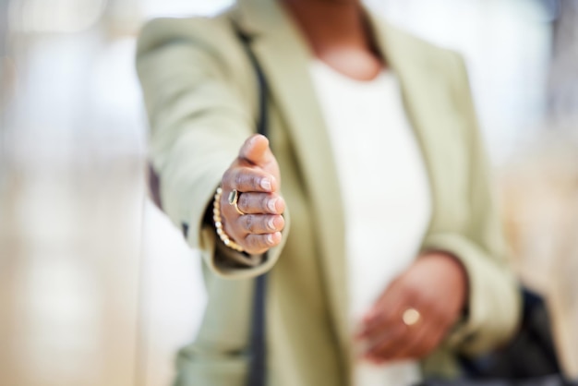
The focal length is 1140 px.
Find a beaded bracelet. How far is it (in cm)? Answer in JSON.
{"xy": [220, 223], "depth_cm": 94.4}
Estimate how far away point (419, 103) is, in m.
1.373
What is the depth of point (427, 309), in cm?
129.6
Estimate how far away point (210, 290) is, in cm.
118.2
